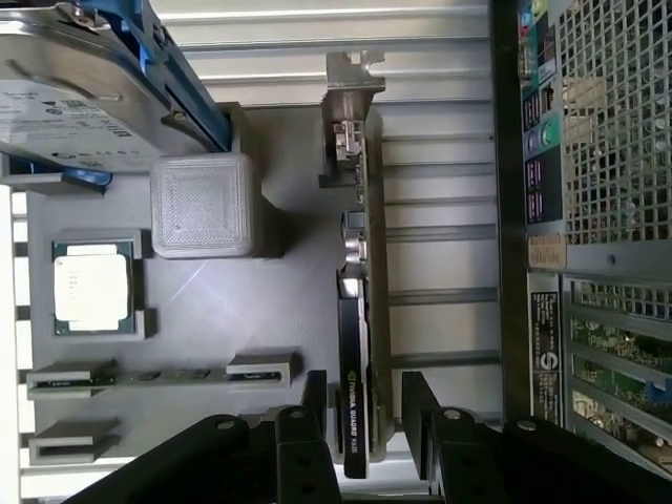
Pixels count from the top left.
When point (x=338, y=35) and the hard drive at (x=64, y=106) are compared by camera distance, the farther is point (x=338, y=35).
The camera sees the grey parts tray at (x=282, y=306) at a depth of 250 mm.
Of the processor chip at (x=92, y=290) and the gpu at (x=353, y=324), the one in front from the camera's view is the gpu.
The distance from the grey parts tray at (x=282, y=306) to the processor chip at (x=92, y=290) is 108 mm.
